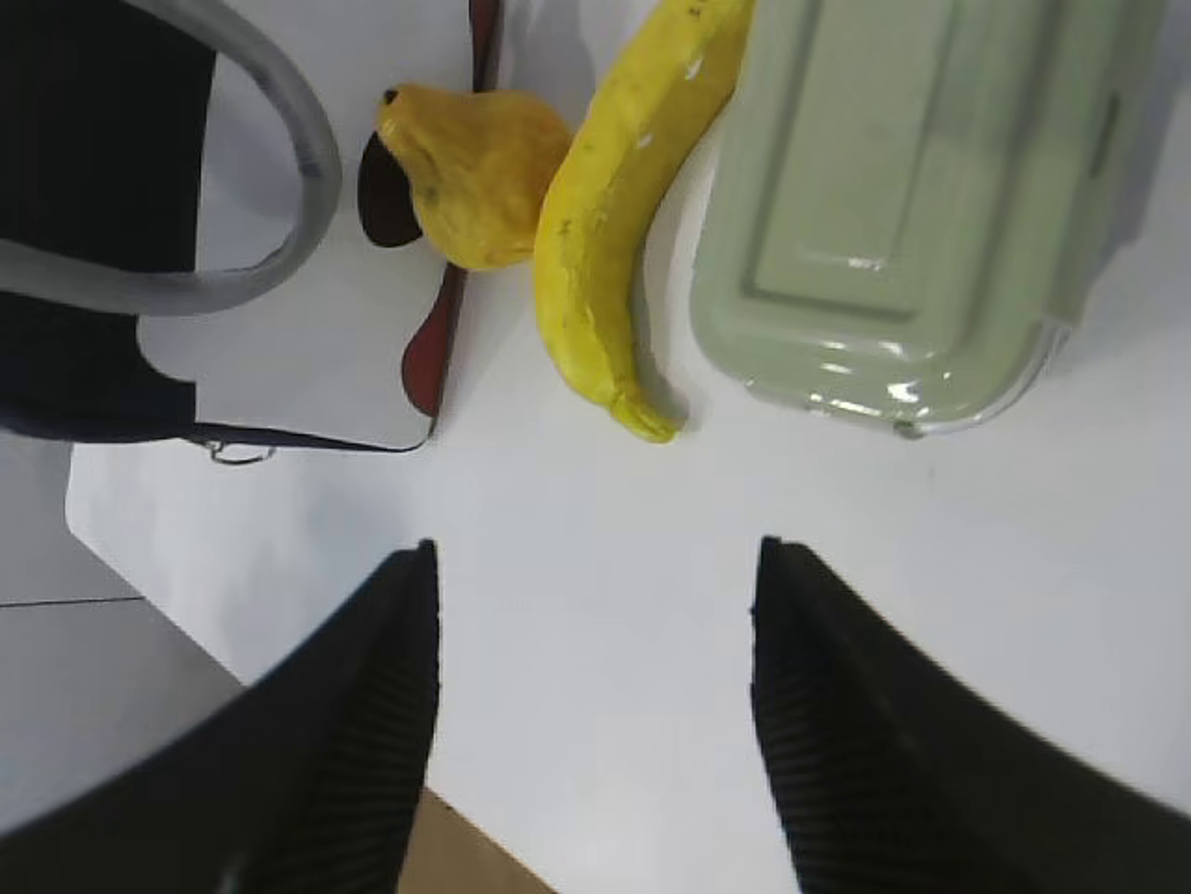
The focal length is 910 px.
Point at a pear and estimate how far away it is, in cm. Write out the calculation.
Position in the image: (475, 172)
Edges: (467, 267), (476, 92)
Size in pixels = √((476 - 467)² + (267 - 92)²) = 175 px
Physical size ≈ 7.0 cm
Depth = focal length · physical size / size in pixels = 910 · 7.0 / 175 = 36.4 cm
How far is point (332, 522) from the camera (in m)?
0.50
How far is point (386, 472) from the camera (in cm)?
47.0
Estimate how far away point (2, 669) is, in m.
1.13
